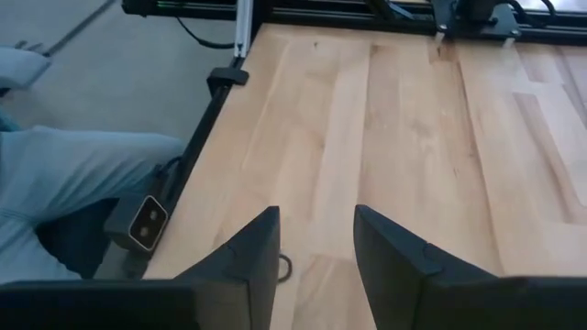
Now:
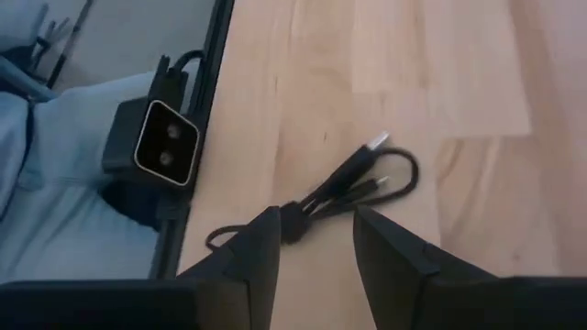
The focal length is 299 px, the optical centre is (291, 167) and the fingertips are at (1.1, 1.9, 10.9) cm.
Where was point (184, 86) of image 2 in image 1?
[165, 182]
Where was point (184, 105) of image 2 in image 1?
[161, 195]
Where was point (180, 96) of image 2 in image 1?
[160, 188]
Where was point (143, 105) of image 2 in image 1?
[142, 197]
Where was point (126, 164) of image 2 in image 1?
[122, 232]
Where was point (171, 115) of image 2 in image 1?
[155, 205]
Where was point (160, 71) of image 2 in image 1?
[154, 173]
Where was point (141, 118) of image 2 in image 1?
[138, 205]
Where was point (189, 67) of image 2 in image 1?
[171, 169]
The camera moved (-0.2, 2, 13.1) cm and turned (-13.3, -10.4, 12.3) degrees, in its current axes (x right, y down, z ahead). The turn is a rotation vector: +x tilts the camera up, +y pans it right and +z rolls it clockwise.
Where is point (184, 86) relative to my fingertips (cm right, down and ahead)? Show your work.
Same point in image 1: (165, 182)
Lens distortion: small
With the camera's turn undone = (165, 182) rotated by (13.3, 10.4, -12.3) degrees = (223, 133)
Disparity in y = 133 - 86 = 47 px
Pixels from centre = 133 - 167 = -34 px
Depth = (focal length · move down - pixels from centre · move ahead) / disparity = (299 · 2 - (-34) · 13.1) / 47 = (598 - (-445.4)) / 47 = 1043.4 / 47 = 22.2 cm
Right of the camera = (x - centre x) · depth / focal length = (184 - 291) · 22.2 / 299 = -7.9 cm
Down from the camera = (y - centre y) · depth / focal length = (86 - 167) · 22.2 / 299 = -6.0 cm
Offset = (right, down, depth) - fingertips = (-7.9, -6.0, 22.2) - (1.1, 1.9, 10.9) = (-9.0, -7.9, 11.3) cm
Is that point where the fingertips would close? no
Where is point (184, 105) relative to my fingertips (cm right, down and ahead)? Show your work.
Same point in image 1: (161, 195)
Lens distortion: small
With the camera's turn undone = (161, 195) rotated by (13.3, 10.4, -12.3) degrees = (223, 146)
Disparity in y = 146 - 105 = 41 px
Pixels from centre = 146 - 167 = -21 px
Depth = (focal length · move down - pixels from centre · move ahead) / disparity = (299 · 2 - (-21) · 13.1) / 41 = (598 - (-275.1)) / 41 = 873.1 / 41 = 21.3 cm
Right of the camera = (x - centre x) · depth / focal length = (184 - 291) · 21.3 / 299 = -7.6 cm
Down from the camera = (y - centre y) · depth / focal length = (105 - 167) · 21.3 / 299 = -4.4 cm
Offset = (right, down, depth) - fingertips = (-7.6, -4.4, 21.3) - (1.1, 1.9, 10.9) = (-8.7, -6.3, 10.4) cm
Is that point where the fingertips would close? no
